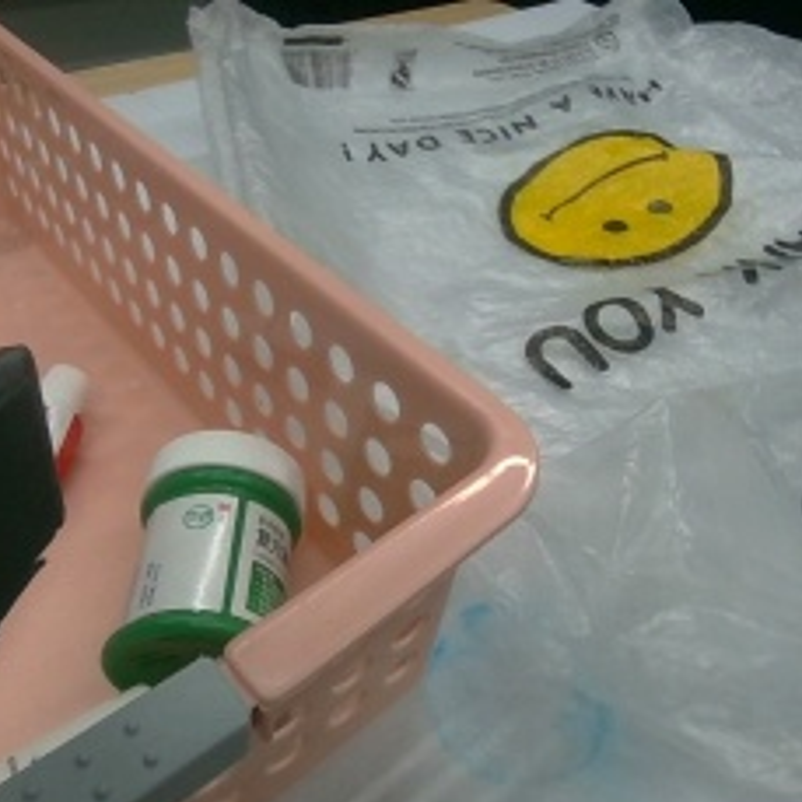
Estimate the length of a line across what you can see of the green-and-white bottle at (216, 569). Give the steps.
Physical size ≈ 3.3 cm
Edge pixels: (140, 549), (285, 587)
Size in pixels = √((285 − 140)² + (587 − 549)²) = 150 px
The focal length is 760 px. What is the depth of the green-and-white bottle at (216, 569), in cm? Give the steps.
Depth = focal length × physical size ÷ size in pixels = 760 × 3.3 ÷ 150 = 16.7 cm
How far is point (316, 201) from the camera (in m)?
0.344
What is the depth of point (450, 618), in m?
0.204
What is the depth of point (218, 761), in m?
0.097
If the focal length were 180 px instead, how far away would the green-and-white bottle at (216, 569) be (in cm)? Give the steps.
Depth = focal length × physical size ÷ size in pixels = 180 × 3.3 ÷ 150 = 4.0 cm
